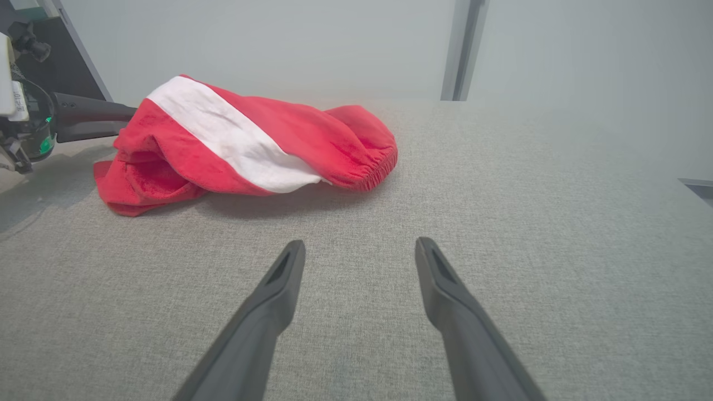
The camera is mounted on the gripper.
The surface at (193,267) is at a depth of 0.193 m.
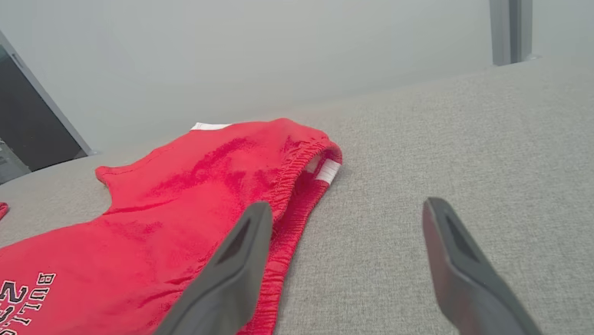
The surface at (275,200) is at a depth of 0.270 m.
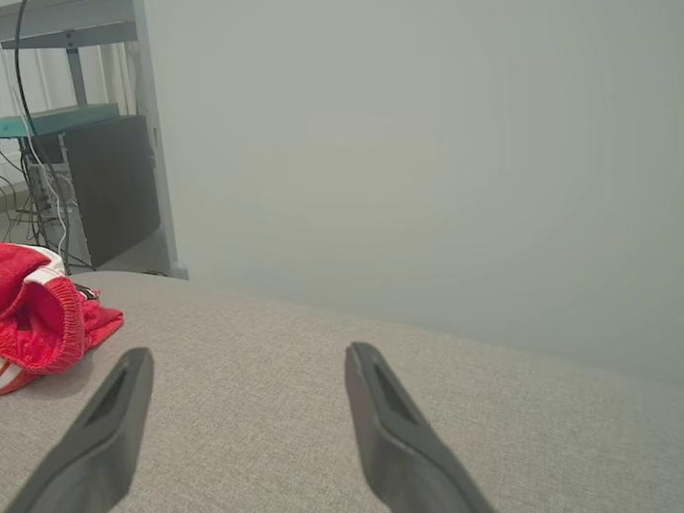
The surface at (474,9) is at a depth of 0.587 m.
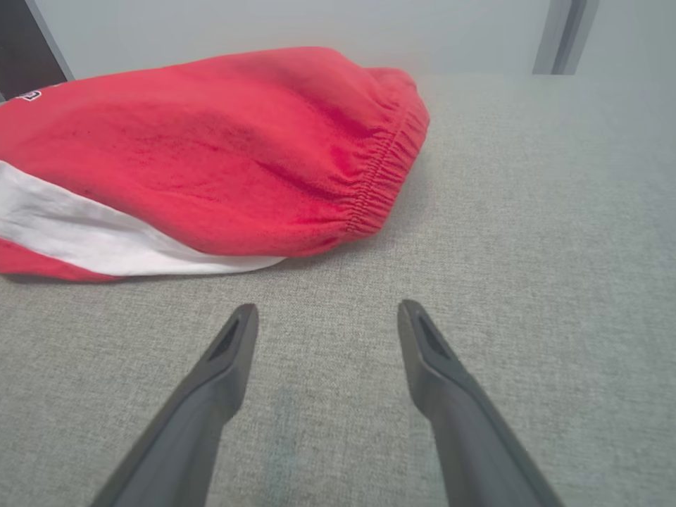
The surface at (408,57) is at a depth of 0.598 m.
